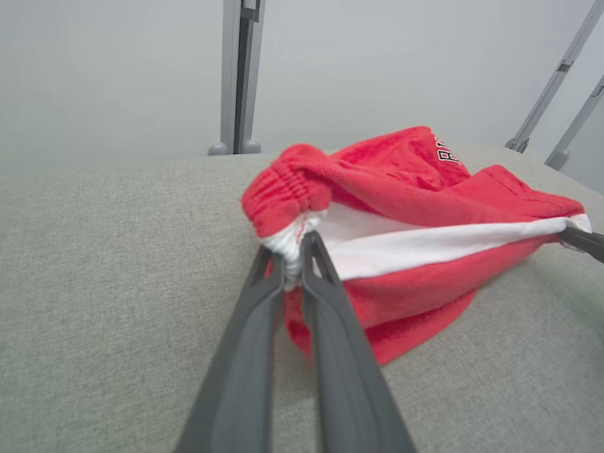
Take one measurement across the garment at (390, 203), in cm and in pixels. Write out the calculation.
Physical size ≈ 15.5 cm
Opposite edges: (351, 145), (462, 311)
Size in pixels = √((462 − 351)² + (311 − 145)²) = 200 px
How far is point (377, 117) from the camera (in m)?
0.799
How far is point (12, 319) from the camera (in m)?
0.163
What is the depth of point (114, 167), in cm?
31.8
